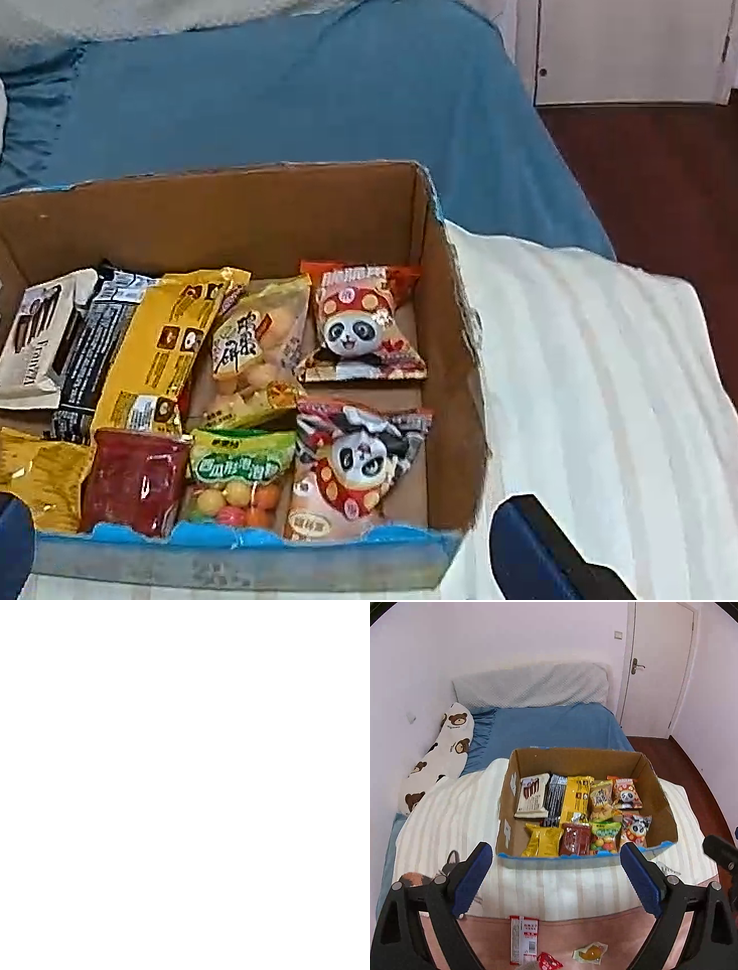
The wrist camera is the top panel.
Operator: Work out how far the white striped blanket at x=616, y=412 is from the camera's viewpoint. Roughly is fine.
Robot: 43 centimetres
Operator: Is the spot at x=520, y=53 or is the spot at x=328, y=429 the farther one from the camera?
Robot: the spot at x=520, y=53
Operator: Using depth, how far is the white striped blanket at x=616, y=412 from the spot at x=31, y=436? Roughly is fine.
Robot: 42 centimetres
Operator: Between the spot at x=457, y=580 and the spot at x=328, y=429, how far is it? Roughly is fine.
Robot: 12 centimetres
